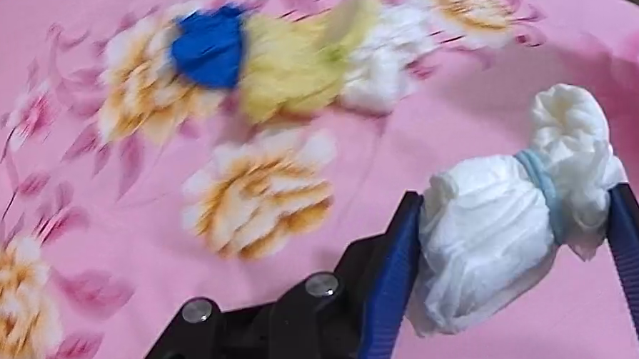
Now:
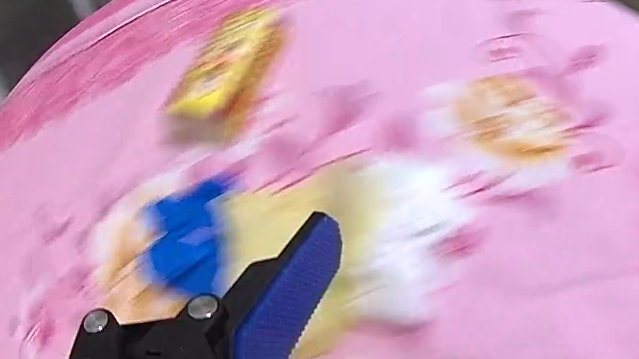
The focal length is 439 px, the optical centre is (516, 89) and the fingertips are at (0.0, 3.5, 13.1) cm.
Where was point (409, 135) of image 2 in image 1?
out of view
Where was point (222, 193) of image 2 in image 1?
[244, 13]
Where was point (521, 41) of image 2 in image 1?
out of view
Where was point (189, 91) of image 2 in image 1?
out of view
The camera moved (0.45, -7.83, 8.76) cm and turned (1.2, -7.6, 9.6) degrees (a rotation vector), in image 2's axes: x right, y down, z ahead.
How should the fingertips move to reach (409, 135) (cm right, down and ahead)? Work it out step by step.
Same point in image 1: out of view, so can't triangulate
Depth ≈ 26.4 cm
Right of the camera ≈ -6.6 cm
Down from the camera ≈ 2.8 cm
Offset = (right, down, depth) − fingertips = (-6.6, 2.8, 26.4) − (0.0, 3.5, 13.1) = (-6.6, -0.7, 13.3) cm
If I closed now, would that point be between the fingertips? no
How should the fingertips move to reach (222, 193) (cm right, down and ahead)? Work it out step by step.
Same point in image 1: (244, 13)
Lens distortion: too large to triangulate
Depth ≈ 21.1 cm
Right of the camera ≈ -17.4 cm
Down from the camera ≈ 6.2 cm
Offset = (right, down, depth) − fingertips = (-17.4, 6.2, 21.1) − (0.0, 3.5, 13.1) = (-17.4, 2.7, 8.0) cm
If I closed now, would that point be between the fingertips? no
